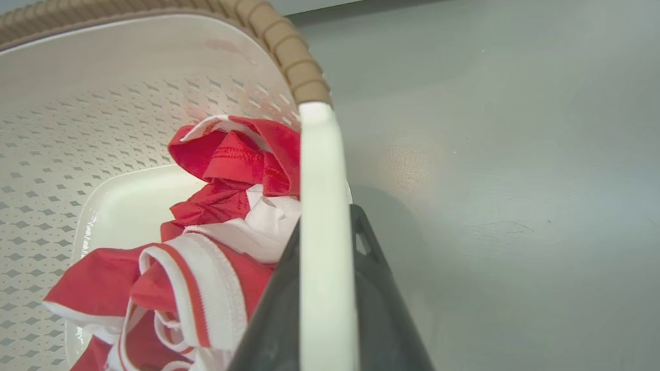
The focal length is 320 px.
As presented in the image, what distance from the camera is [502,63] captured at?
0.23 metres

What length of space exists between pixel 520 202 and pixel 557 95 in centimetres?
8.0

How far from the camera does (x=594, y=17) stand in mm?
216

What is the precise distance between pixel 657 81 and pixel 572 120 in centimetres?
5.9

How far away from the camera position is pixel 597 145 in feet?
0.66

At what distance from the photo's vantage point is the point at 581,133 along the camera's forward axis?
206mm

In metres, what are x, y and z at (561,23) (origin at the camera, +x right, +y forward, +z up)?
(0.166, 0.223, 0.117)

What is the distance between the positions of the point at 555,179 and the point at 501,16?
0.423 ft

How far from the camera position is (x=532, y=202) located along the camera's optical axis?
8.05 inches

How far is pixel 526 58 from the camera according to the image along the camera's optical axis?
22.6 centimetres

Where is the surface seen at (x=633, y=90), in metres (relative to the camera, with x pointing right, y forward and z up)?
(0.203, 0.201, 0.064)

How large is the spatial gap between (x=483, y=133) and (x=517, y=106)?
3.0 centimetres

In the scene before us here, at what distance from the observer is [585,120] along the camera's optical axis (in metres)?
0.21

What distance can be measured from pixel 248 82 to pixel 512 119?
178 mm

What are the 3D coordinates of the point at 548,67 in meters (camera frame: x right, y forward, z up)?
(0.154, 0.220, 0.084)

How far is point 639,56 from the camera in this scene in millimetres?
203

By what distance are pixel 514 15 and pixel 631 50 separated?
81mm

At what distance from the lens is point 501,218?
207mm
